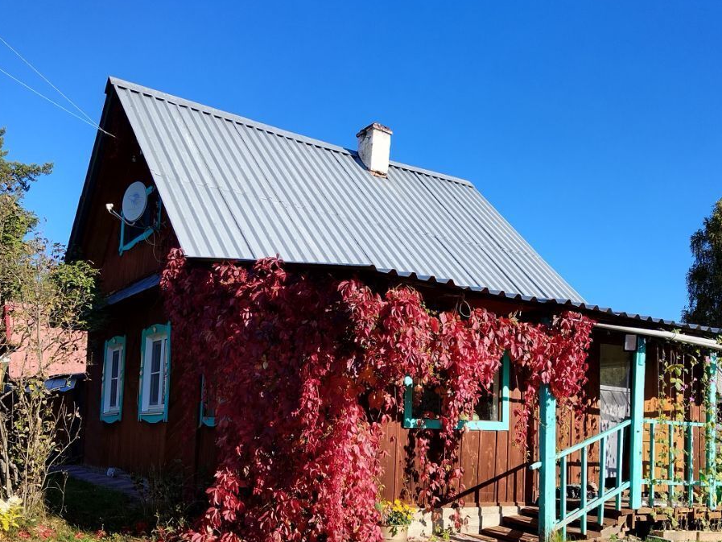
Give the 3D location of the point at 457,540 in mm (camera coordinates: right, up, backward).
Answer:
(1082, -3018, -8633)

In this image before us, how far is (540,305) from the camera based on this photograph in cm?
853

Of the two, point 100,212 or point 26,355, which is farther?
point 100,212

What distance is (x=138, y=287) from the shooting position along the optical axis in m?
10.8

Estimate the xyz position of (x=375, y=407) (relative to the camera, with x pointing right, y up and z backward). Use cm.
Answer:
(14, -132, -752)

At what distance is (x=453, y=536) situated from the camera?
884 centimetres

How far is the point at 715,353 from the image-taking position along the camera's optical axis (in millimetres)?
9635

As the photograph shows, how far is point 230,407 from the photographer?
710 cm

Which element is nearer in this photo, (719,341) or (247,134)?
(719,341)

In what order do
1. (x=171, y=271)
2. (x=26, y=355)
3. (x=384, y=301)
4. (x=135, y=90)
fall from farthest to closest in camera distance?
1. (x=135, y=90)
2. (x=26, y=355)
3. (x=171, y=271)
4. (x=384, y=301)

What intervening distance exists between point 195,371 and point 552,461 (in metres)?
3.86

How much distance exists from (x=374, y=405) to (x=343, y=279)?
4.18 feet

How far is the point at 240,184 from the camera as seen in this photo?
422 inches

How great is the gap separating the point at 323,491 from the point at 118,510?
3237 millimetres

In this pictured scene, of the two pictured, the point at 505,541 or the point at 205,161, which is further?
the point at 205,161

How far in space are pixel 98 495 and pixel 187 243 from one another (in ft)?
12.5

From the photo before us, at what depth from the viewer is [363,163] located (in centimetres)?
1373

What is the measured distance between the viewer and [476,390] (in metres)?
8.15

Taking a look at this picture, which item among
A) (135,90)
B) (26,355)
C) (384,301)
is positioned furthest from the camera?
(135,90)

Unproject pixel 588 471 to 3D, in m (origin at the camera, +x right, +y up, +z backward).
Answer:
(3.10, -2.73, -10.47)

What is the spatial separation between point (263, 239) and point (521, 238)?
5.89m

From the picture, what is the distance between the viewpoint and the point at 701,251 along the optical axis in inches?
1318

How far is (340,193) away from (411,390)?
4.06 m
